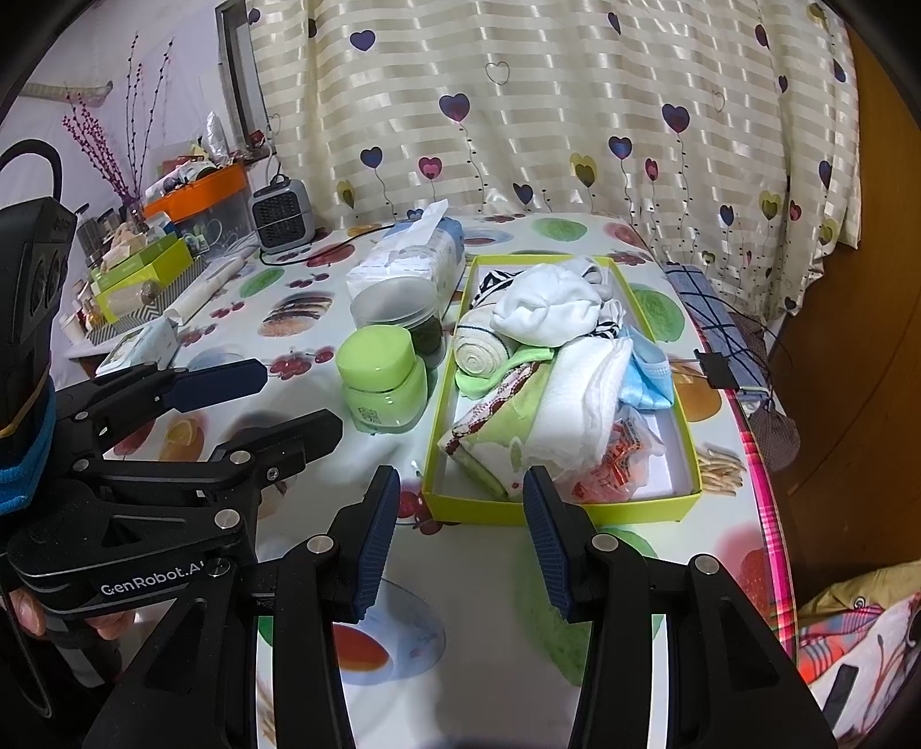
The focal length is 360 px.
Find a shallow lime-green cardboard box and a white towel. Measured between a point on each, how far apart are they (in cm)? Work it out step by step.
Shallow lime-green cardboard box: pixel (446, 508), depth ≈ 17.8 cm
White towel: pixel (481, 350), depth ≈ 23.4 cm
Difference in the image plane ≈ 9.0 cm
Depth difference = 23.4 − 17.8 = 5.6 cm
Total distance = √(difference in the image plane² + depth difference²) = √(9.0² + 5.6²) = 10.6 cm
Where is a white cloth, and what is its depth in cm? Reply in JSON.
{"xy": [567, 441], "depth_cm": 16.6}
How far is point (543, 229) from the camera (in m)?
0.494
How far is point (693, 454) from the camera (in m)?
0.164
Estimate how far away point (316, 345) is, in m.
0.337
